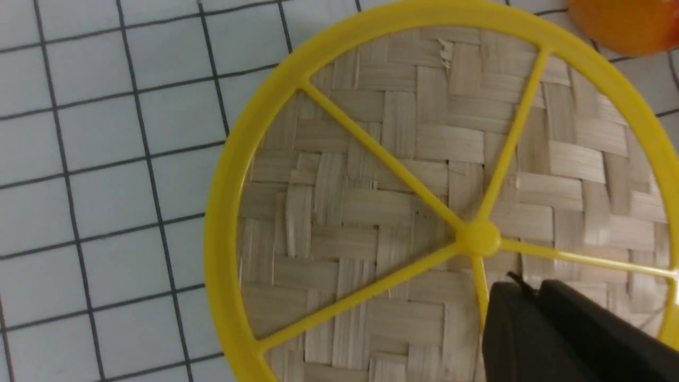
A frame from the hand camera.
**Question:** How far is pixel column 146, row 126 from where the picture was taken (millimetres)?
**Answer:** 295 millimetres

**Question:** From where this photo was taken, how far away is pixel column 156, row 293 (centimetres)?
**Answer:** 28.6 centimetres

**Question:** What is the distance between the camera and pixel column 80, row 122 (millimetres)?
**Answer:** 294 millimetres

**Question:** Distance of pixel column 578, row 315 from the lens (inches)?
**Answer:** 3.8 inches

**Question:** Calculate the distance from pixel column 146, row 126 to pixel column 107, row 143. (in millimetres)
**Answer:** 25 millimetres

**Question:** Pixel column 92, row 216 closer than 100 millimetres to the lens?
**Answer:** no

